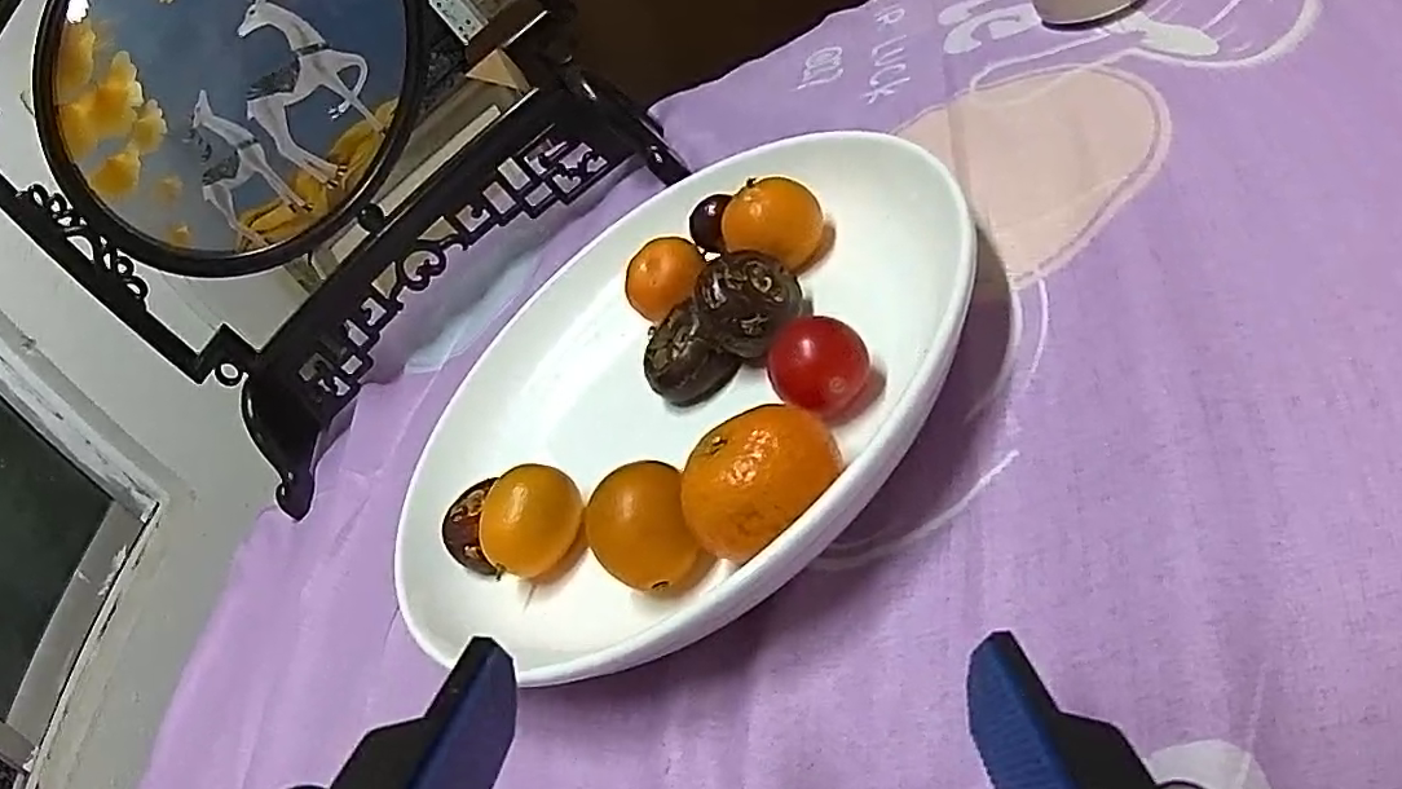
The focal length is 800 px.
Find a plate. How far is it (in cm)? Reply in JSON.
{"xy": [560, 389], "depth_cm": 36.9}
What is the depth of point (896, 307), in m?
0.266
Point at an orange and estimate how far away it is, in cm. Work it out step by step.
Location: (761, 466)
Edges: (692, 530), (817, 417)
Size in the image = √((817 - 692)² + (530 - 417)²) = 169 px
Real size ≈ 4.4 cm
Depth = focal length × real size / size in the image = 800 × 4.4 / 169 = 20.8 cm
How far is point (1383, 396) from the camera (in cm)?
14.2
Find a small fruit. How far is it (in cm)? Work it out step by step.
Location: (532, 512)
Edges: (512, 573), (548, 466)
Size in the image = √((548 - 512)² + (573 - 466)²) = 113 px
Real size ≈ 3.9 cm
Depth = focal length × real size / size in the image = 800 × 3.9 / 113 = 27.6 cm
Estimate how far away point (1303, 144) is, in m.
0.198
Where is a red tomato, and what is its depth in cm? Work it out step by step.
Location: (819, 366)
Edges: (774, 341), (865, 387)
Size in the image = √((865 - 774)² + (387 - 341)²) = 102 px
Real size ≈ 3.1 cm
Depth = focal length × real size / size in the image = 800 × 3.1 / 102 = 24.3 cm
